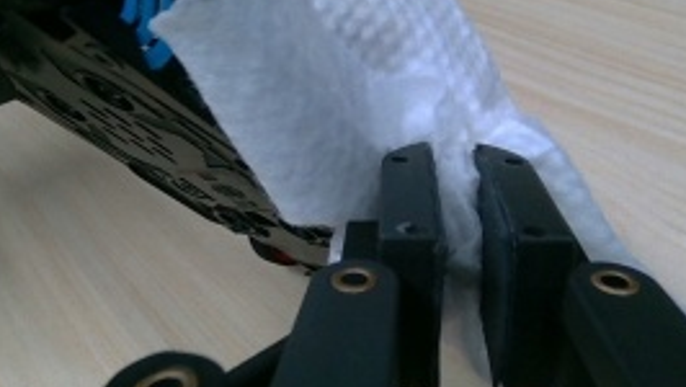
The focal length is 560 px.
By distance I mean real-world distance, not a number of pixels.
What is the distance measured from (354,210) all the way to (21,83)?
0.07 m

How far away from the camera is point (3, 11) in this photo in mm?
87

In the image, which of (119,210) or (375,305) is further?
(119,210)

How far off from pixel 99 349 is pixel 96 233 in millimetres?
49

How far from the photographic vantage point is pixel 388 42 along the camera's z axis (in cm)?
11.8

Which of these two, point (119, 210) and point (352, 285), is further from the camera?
point (119, 210)

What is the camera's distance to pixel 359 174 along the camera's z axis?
0.309 ft

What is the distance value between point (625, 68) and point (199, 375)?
0.18 meters

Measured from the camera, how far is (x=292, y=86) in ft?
0.27

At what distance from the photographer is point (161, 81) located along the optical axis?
0.10 metres

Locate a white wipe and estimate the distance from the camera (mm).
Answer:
(364,83), 109 mm

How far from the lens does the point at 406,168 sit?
9.2 cm

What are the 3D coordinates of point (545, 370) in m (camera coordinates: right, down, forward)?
(0.028, 0.025, 0.078)

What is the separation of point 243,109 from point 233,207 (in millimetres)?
70

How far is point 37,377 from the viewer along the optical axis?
18.1 cm

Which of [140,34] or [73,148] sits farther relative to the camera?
[73,148]

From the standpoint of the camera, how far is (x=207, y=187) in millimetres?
139

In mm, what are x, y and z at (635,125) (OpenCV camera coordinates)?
(95, -22, 173)
